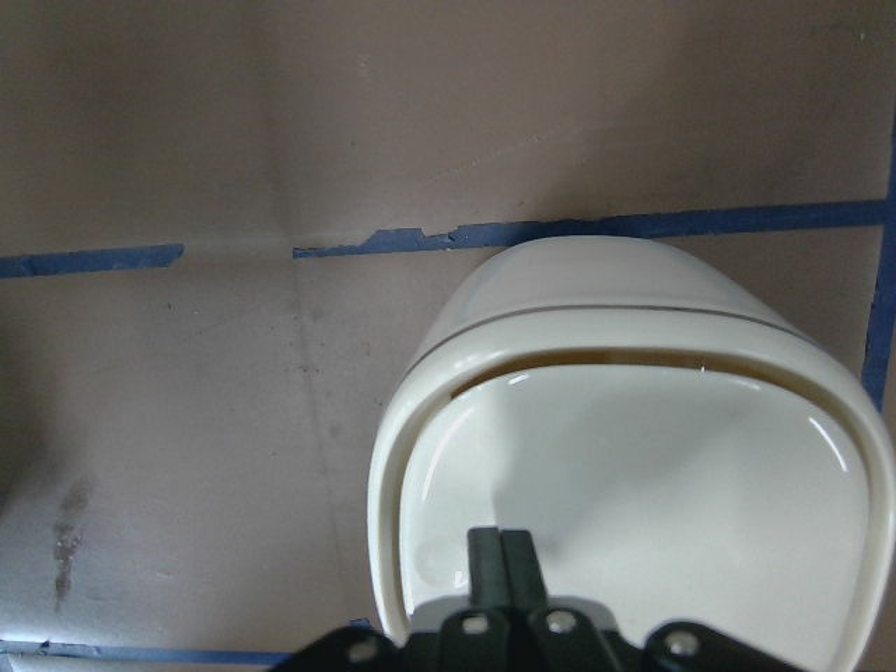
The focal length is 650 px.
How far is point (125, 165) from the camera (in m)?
0.289
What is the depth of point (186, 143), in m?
0.282
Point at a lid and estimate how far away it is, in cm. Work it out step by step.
Location: (679, 493)
Opposite edges: (407, 471), (866, 534)
Size in pixels = sqrt((866 - 407)^2 + (534 - 471)^2) = 463 px
True size: about 10.9 cm
Depth = focal length * true size / size in pixels = 650 * 10.9 / 463 = 15.3 cm
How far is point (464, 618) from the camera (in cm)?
11.5
